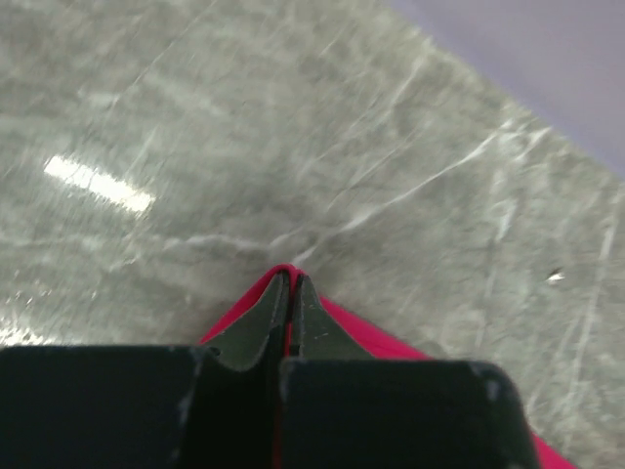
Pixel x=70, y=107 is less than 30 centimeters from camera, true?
Yep.
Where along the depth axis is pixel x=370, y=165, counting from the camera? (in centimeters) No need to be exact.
Around 22 centimeters.
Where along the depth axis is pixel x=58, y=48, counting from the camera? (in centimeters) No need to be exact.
17 centimeters, roughly.
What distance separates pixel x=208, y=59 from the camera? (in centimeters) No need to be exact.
Roughly 19 centimeters from the viewpoint.
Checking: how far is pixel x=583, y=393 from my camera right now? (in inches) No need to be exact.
About 11 inches from the camera.
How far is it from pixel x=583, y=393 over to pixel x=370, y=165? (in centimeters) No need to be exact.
I get 24 centimeters.
